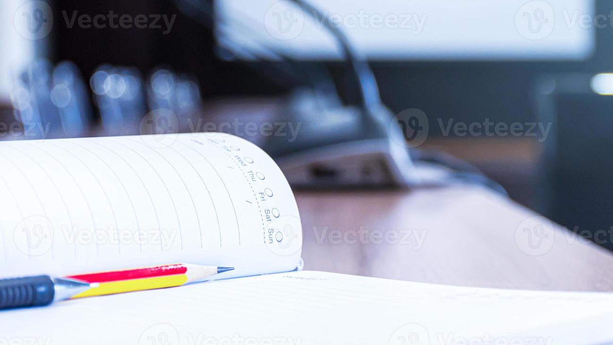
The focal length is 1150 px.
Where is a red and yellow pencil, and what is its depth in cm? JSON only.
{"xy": [146, 278], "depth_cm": 43.6}
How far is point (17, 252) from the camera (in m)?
0.412
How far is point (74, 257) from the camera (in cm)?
42.4
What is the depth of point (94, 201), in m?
0.434
